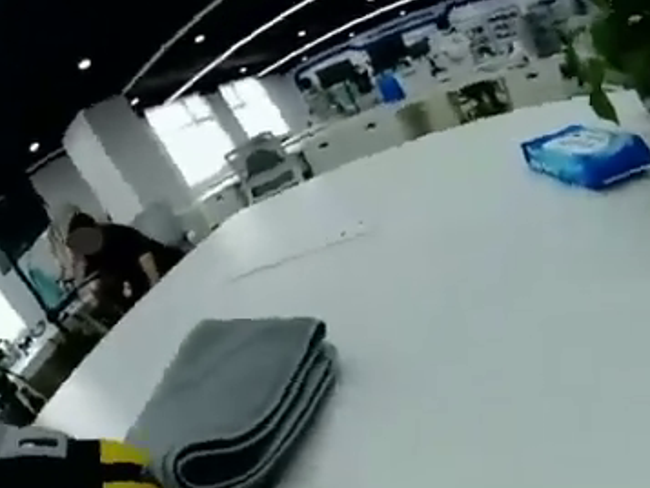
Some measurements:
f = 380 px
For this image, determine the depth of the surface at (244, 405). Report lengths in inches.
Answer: 9.2
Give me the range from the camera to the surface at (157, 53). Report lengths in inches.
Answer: 140.4
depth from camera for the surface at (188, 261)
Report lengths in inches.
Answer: 42.6
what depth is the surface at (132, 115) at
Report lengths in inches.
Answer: 145.6
